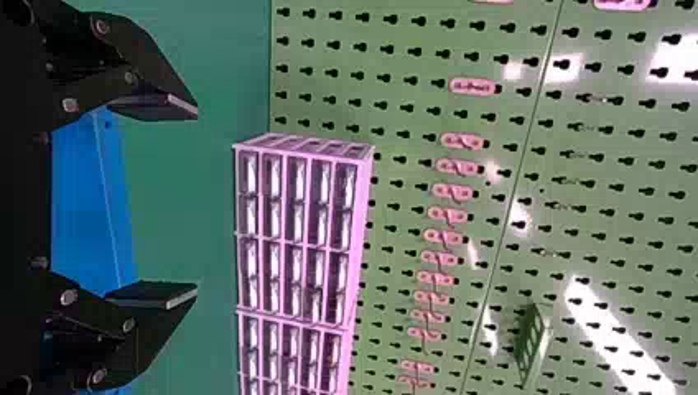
From where this photo was taken, how far away is the surface at (601, 60)? (Unit: centimetres) Reply in plain English.
The surface at (601, 60) sits about 58.6 cm away.
At what distance from the camera does the surface at (119, 162) appear? (Unit: centimetres) Reply in plain English.
The surface at (119, 162) sits about 24.6 cm away.
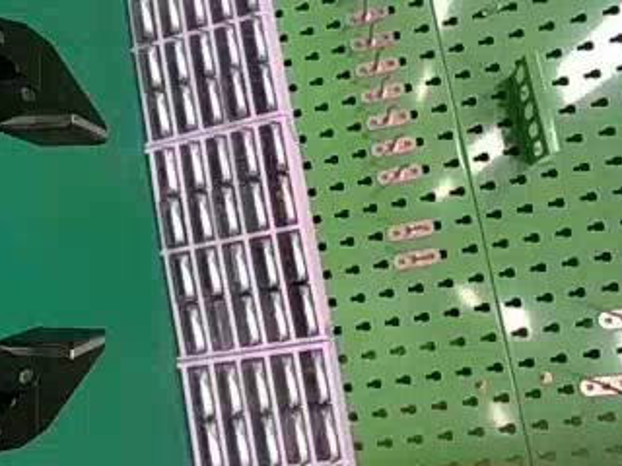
From where this photo was taken, how far away is the surface at (451, 233)? (Unit: centimetres) Reply in plain English.
The surface at (451, 233) sits about 72.7 cm away.
At what distance from the camera does the surface at (80, 408) appear? (Unit: centimetres) Reply in plain English.
The surface at (80, 408) sits about 42.2 cm away.
